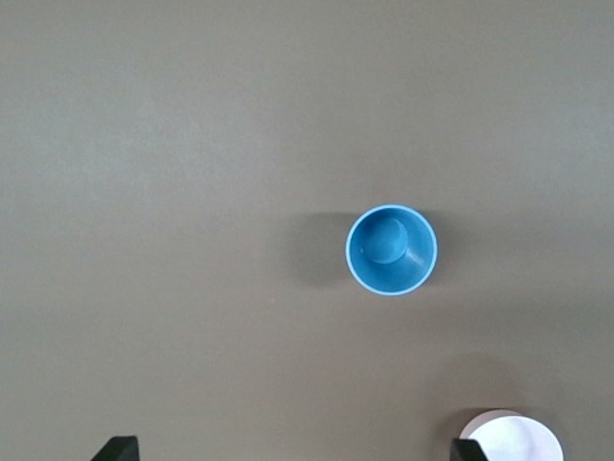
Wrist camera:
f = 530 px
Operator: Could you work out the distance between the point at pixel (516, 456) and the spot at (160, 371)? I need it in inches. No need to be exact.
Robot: ~17 inches
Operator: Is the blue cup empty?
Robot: Yes, nothing can be seen inside the blue cup.
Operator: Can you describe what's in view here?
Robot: The view looks down on a plain greyish surface with an upright blue cup standing on it, right of centre. A pale, rounded object is partly visible at the bottom right. Two dark gripper tips poke in along the bottom edge.
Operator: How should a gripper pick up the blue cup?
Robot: Lower the open fingers around its rim or sides and close them gently so it doesn't tip over.
